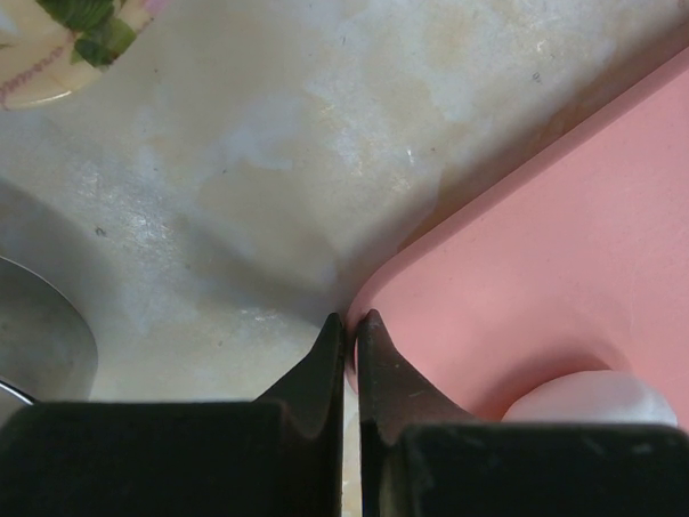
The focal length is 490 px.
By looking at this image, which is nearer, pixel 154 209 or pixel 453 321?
pixel 154 209

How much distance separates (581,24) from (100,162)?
0.121 m

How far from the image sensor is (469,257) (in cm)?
14.6

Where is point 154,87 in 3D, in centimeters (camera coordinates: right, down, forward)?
(-4.1, -3.7, 10.8)

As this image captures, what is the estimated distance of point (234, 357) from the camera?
0.150 m

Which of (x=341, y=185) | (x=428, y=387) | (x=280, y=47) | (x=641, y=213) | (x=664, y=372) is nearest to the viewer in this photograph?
(x=428, y=387)

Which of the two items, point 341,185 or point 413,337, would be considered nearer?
point 341,185

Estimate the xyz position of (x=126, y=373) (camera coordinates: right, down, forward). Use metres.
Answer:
(-0.064, 0.034, 0.144)

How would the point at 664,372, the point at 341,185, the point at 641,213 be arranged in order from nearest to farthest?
the point at 341,185
the point at 641,213
the point at 664,372

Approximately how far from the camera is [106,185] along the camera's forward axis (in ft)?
0.381

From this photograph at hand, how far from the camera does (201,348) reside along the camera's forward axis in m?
0.146

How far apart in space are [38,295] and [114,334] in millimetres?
23

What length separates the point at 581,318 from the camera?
17.2cm

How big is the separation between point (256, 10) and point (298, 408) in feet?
0.267

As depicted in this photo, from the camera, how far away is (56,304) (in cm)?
12.5

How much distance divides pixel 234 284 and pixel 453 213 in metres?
0.065

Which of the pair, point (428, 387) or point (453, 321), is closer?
point (428, 387)

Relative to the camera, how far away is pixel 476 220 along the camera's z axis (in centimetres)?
13.8

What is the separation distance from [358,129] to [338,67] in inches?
0.62

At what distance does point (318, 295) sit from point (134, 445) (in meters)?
0.113

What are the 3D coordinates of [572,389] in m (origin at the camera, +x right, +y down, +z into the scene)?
(0.079, 0.046, 0.169)

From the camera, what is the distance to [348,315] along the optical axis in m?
0.147

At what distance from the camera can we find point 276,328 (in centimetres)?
14.8
